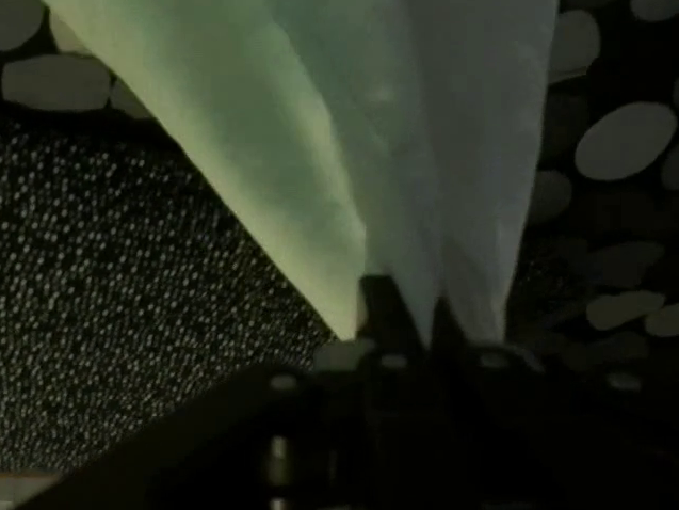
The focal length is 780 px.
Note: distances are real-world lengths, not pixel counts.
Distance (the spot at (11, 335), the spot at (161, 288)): 135 millimetres
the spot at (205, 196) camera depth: 636 millimetres
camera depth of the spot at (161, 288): 653 millimetres
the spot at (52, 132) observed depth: 595 millimetres
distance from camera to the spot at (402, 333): 142 millimetres
